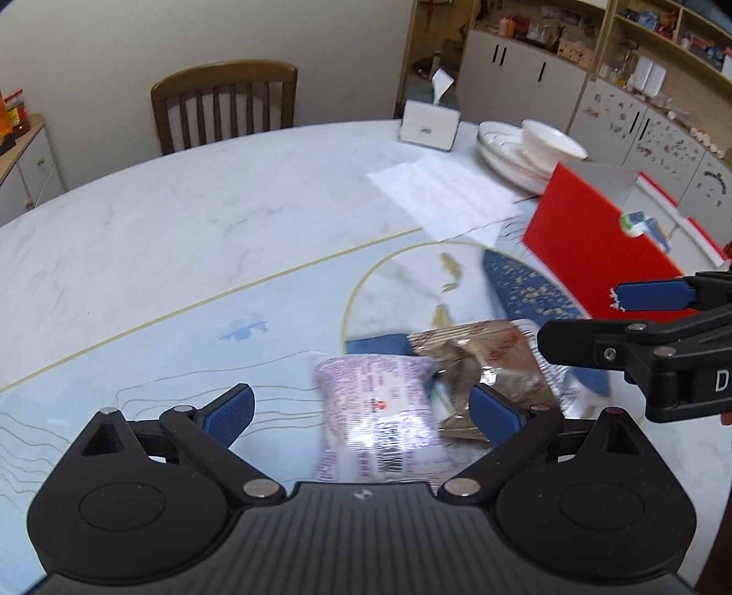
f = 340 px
Camera distance of the spot at pixel (338, 386)? Roughly is fine. Reply in plain English.
=> Close to 181 millimetres.
Which is nearer to us in this shot, the spot at pixel (101, 388) or the spot at pixel (542, 105)? Reply in plain English.
=> That would be the spot at pixel (101, 388).
The spot at pixel (338, 386) is how far from the spot at pixel (392, 72)? Roughly is fine. Reply in plain English.
=> I get 1348 millimetres.
Of the spot at pixel (525, 67) and the spot at pixel (337, 350), which one is farther from the camera? Reply in plain English.
=> The spot at pixel (525, 67) is more distant.
Is the spot at pixel (392, 72) out past 2000 millimetres from the camera? Return a boolean.
=> False
What's the spatial distance between the spot at pixel (525, 67) and the spot at pixel (337, 350)? Roughly is fine. Reply in plain English.
=> I get 2387 millimetres.
Check whether the distance from the camera to the spot at pixel (414, 468) exceeds 300 millimetres. Return a boolean.
=> False
Please estimate how far the spot at pixel (414, 468) lies from the spot at pixel (101, 388). Roughly is fine. Reply in plain English.
=> They're about 219 millimetres apart.
